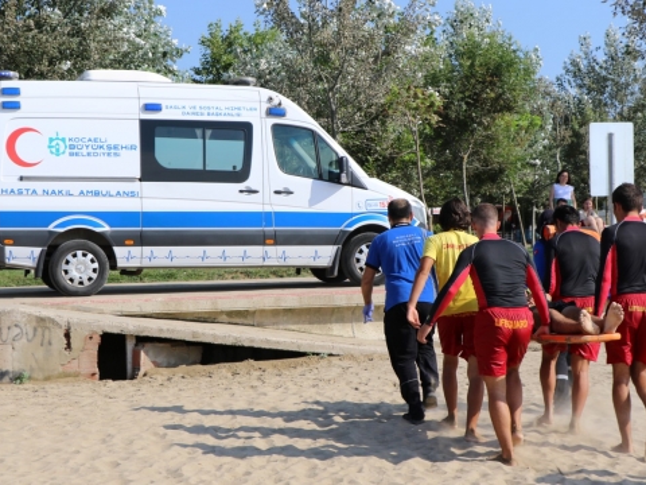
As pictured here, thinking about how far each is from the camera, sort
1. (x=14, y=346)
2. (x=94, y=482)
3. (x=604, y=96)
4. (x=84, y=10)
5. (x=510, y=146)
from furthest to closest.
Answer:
(x=604, y=96), (x=510, y=146), (x=84, y=10), (x=14, y=346), (x=94, y=482)

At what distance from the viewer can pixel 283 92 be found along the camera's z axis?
1003 inches

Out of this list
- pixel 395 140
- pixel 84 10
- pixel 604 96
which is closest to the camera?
pixel 84 10

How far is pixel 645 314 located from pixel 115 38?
1835 cm

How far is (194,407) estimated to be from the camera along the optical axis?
8696 mm

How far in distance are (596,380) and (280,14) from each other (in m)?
15.1

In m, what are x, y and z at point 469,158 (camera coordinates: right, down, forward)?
(5.23, -3.01, 33.88)

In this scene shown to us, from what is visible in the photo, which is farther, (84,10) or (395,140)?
(395,140)

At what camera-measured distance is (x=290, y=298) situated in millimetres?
11386

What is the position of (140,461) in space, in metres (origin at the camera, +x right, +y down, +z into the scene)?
(-1.32, 1.59, 6.84)

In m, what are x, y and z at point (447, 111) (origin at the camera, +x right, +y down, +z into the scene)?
(3.96, -4.18, 30.15)

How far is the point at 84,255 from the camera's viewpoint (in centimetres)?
1220

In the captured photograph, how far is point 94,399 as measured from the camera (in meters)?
9.15

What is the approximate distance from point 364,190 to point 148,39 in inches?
707

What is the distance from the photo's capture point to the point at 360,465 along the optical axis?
664 cm

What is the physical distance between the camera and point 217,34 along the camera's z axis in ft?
161

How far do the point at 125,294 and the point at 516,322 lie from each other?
772 centimetres

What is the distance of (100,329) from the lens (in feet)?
33.5

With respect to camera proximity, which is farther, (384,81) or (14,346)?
(384,81)

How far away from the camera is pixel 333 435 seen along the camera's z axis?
752 cm

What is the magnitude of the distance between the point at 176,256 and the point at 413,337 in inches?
214

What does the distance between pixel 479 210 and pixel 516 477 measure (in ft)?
6.05
